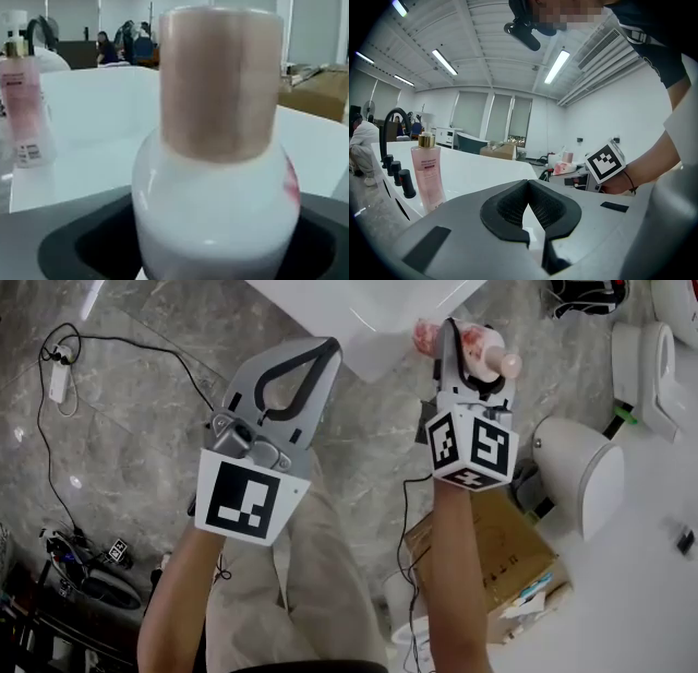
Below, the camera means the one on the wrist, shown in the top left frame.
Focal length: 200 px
how about pixel (208, 0), is it farther than 5 m from the camera

no

What's the distance from my viewpoint to pixel (304, 51)? A rough figure will do.

about 2.5 m

which is deeper the bottle at (215, 181) or pixel (325, 93)

pixel (325, 93)

Give the depth of pixel (109, 79) relative to the camera. A rough figure will do.

about 1.3 m

Estimate depth: pixel (308, 112). A rough figure will do.

about 1.4 m

Please compute the straight-line distance between the bottle at (215, 181) and pixel (290, 78). A rough figure will do.

about 1.8 m

How far is it from pixel (325, 93) over to pixel (304, 51)? A rough figure will do.

about 1.8 m

